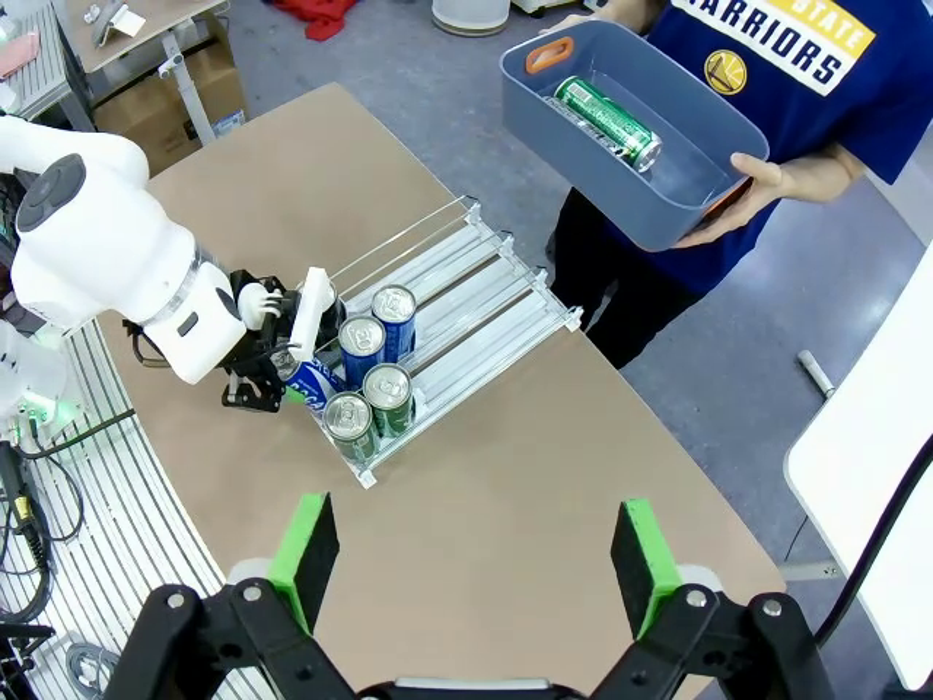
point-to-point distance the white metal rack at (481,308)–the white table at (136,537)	66.7 cm.
